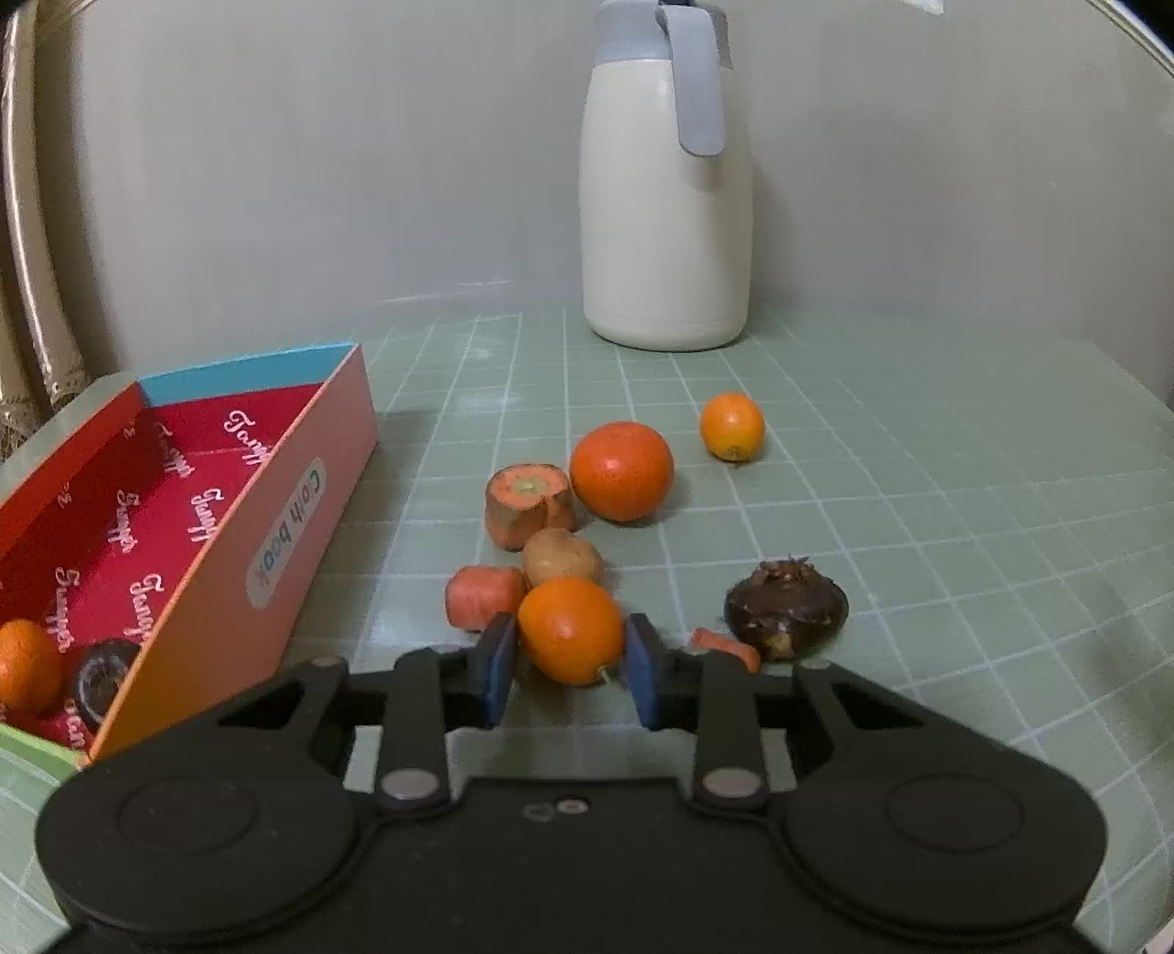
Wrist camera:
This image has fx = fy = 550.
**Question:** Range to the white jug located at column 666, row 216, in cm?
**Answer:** About 32.0 cm from the camera.

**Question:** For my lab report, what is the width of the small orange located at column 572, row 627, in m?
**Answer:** Probably around 0.027 m.

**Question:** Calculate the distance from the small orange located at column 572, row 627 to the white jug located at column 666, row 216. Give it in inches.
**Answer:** 11.3 in or so.

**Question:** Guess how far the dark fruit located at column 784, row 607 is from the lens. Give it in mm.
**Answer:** Roughly 151 mm.

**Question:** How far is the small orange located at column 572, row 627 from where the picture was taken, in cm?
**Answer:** About 13.8 cm from the camera.

